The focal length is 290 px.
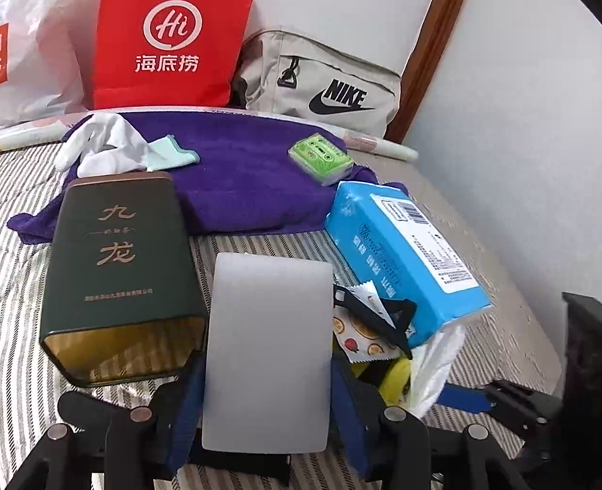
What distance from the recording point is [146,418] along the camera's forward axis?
0.063 m

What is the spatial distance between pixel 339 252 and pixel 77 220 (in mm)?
226

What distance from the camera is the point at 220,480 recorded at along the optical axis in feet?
0.363

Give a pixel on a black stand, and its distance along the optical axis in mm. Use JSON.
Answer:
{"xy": [249, 463], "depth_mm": 123}

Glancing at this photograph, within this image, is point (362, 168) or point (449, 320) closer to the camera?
point (449, 320)

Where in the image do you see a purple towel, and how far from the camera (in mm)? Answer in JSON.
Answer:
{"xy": [253, 177], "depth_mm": 324}

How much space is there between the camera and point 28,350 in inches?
4.42

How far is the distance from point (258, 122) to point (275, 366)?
0.374 metres

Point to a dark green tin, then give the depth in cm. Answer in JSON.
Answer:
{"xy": [119, 277], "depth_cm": 11.0}

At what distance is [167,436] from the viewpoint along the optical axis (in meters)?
0.060

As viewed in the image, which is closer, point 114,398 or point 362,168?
point 114,398

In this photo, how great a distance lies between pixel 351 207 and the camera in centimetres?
25.7

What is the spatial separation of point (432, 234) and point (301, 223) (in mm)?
125

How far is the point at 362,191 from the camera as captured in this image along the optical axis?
0.263 m

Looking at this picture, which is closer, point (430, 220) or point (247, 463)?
point (247, 463)

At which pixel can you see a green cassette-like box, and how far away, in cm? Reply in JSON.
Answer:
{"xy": [322, 160], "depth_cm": 35.4}

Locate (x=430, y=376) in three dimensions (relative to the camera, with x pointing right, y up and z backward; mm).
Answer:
(83, -78, -157)

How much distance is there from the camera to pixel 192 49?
13.82 inches

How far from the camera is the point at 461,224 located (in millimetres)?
491

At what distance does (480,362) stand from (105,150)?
16.87 inches

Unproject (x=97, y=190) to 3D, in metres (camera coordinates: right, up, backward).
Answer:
(-0.123, 0.038, -0.147)
